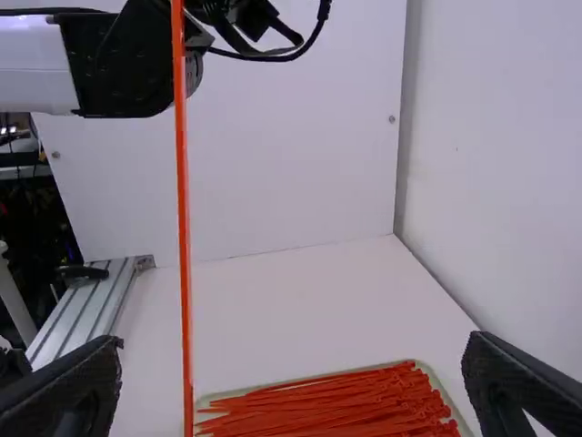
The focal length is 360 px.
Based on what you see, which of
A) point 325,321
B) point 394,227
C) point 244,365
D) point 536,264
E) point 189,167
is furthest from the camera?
point 394,227

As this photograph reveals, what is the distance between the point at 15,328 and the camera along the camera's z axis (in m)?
1.057

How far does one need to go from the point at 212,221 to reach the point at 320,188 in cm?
27.0

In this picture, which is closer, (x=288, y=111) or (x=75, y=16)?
(x=75, y=16)

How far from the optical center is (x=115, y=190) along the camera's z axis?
78.2 cm

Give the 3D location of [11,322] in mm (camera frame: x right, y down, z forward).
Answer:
(-839, 299, 1054)

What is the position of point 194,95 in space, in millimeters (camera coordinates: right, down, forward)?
(-200, -260, 725)

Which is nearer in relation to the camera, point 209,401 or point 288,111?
point 209,401

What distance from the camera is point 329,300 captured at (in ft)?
2.373

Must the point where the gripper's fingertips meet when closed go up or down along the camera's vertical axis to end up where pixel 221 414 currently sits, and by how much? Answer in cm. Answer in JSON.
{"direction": "down", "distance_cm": 24.1}

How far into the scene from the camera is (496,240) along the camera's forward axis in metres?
0.595

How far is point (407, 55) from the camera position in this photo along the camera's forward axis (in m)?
0.808

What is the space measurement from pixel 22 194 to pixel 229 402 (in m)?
1.614

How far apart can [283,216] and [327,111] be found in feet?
0.868

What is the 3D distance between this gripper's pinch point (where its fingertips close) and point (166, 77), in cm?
17.6

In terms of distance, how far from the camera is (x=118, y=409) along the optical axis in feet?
1.732

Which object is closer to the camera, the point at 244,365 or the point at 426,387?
the point at 426,387

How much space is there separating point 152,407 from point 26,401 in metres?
0.549

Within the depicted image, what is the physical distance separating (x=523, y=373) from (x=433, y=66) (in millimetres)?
771

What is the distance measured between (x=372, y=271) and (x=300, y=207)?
22.8cm

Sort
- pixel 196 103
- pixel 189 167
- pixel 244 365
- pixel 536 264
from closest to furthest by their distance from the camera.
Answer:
pixel 536 264 < pixel 244 365 < pixel 196 103 < pixel 189 167

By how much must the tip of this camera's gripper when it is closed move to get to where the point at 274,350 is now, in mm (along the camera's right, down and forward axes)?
(-32, 186, 519)

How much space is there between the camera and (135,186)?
78.4cm

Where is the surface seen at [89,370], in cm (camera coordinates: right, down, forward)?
(-4.7, 3.4, 8.1)

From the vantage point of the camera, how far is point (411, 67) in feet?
2.627

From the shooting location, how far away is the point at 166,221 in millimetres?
830

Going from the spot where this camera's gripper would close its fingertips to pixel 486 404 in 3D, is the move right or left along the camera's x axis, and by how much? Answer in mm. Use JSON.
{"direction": "right", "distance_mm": 46}
